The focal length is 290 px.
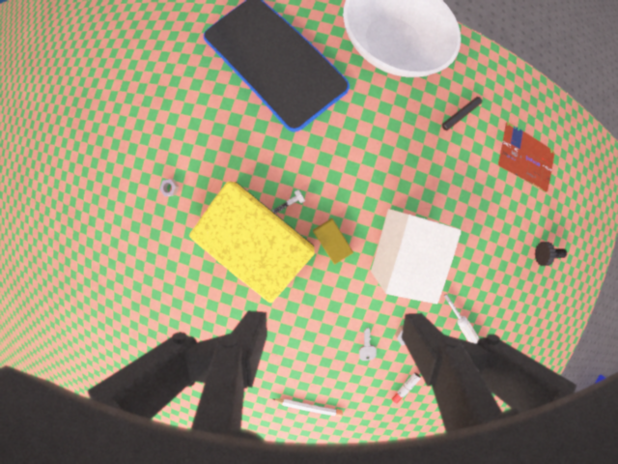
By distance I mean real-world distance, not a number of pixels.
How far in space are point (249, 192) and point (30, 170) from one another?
0.340 metres

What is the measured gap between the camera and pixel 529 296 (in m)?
0.279

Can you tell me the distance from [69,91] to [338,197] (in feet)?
1.209

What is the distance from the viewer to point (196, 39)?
0.796ft

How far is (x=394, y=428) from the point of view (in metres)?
0.309

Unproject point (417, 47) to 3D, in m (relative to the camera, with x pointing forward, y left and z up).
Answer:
(0.238, -0.110, 0.187)

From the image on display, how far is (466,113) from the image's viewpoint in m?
0.244

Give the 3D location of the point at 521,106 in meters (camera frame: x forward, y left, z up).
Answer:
(0.247, -0.245, 0.144)

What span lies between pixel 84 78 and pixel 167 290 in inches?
11.29

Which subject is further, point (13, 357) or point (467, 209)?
point (13, 357)

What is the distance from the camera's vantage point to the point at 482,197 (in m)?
0.264

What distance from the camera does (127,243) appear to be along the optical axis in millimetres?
276

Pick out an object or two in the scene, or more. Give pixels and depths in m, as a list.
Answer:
- key [367, 347]: 0.286 m
- sponge [252, 241]: 0.249 m
- phone [276, 63]: 0.240 m
- bolt [290, 202]: 0.259 m
- screwdriver [463, 323]: 0.272 m
- nut [166, 184]: 0.262 m

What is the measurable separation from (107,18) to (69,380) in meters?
0.542

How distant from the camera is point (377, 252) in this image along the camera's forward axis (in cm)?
27.0

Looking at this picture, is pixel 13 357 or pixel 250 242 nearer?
pixel 250 242

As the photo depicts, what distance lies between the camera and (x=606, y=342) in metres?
1.041

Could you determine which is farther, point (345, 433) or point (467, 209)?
point (345, 433)
